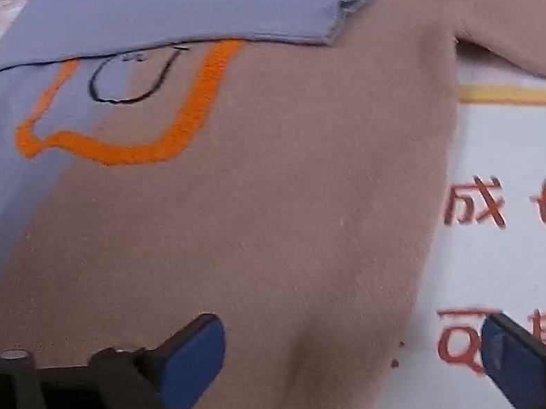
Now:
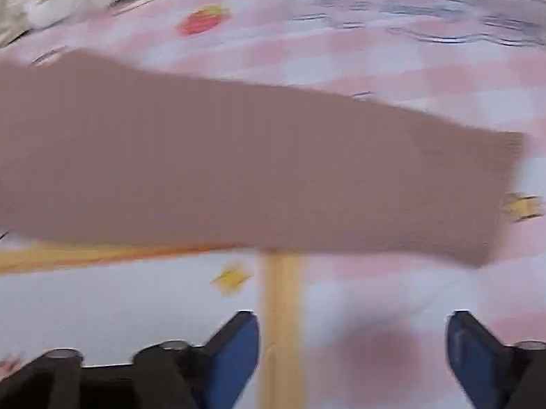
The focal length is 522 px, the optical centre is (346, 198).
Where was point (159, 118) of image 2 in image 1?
out of view
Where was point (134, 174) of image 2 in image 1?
out of view
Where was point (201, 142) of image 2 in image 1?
out of view
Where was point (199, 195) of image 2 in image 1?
out of view
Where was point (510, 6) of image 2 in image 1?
out of view
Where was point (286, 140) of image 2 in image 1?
out of view
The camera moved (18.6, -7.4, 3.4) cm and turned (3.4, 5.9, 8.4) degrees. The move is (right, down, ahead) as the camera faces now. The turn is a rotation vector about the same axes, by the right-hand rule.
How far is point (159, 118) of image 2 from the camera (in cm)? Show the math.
Match in image 1: out of view, so can't triangulate
Depth ≈ 27.4 cm
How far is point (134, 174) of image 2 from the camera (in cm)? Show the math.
Match in image 1: out of view, so can't triangulate
Depth ≈ 24.9 cm
